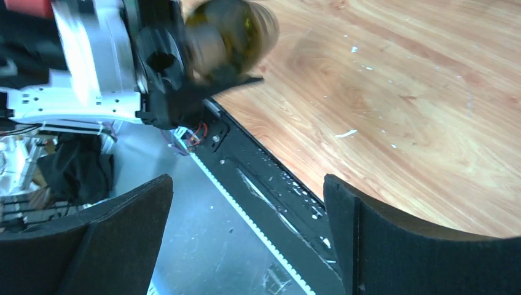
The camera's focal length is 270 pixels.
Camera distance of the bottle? 237 mm
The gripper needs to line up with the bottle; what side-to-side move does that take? 18 mm to the left
